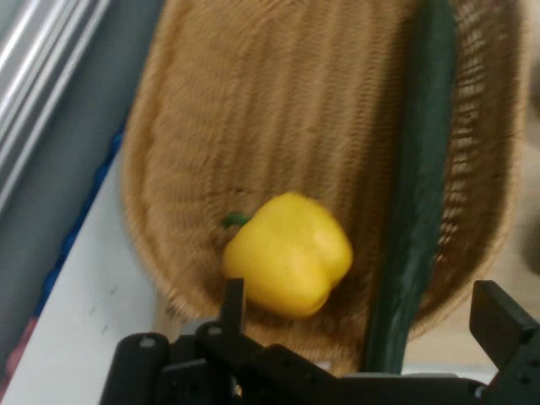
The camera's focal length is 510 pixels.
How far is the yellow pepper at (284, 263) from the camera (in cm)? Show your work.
Physical span ≈ 7.7 cm
Edge pixels: (254, 300), (327, 211)
Span in the image = √((327 - 254)² + (300 - 211)²) = 115 px
Depth = focal length · physical span / span in the image = 510 · 7.7 / 115 = 34.1 cm
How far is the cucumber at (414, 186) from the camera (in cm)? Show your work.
Physical span ≈ 3.2 cm
Edge pixels: (394, 184), (443, 191)
Span in the image = √((443 - 394)² + (191 - 184)²) = 49 px
Depth = focal length · physical span / span in the image = 510 · 3.2 / 49 = 33.3 cm
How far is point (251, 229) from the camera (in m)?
0.328
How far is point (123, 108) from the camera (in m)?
0.463
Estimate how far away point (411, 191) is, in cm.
33.7
